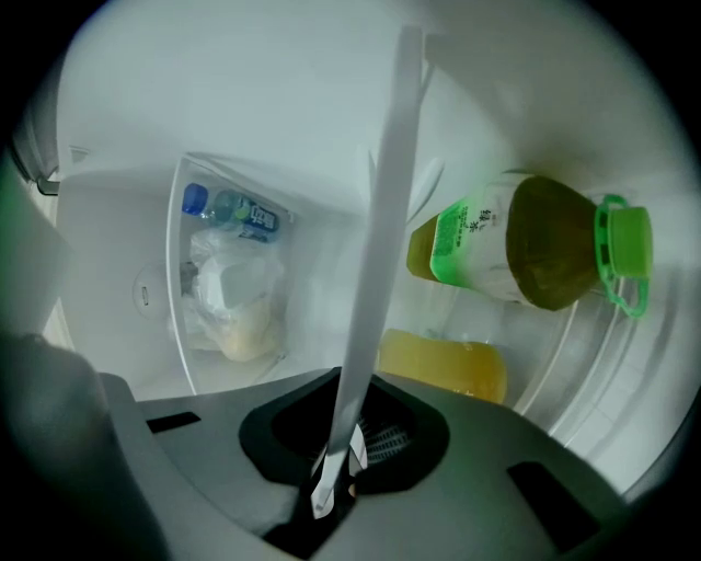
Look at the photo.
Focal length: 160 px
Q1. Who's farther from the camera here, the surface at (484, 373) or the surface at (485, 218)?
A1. surface at (484, 373)

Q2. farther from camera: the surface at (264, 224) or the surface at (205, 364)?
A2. surface at (205, 364)

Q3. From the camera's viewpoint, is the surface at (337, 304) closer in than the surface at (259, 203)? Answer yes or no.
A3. no

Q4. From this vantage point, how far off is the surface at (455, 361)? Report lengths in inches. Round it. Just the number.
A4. 6

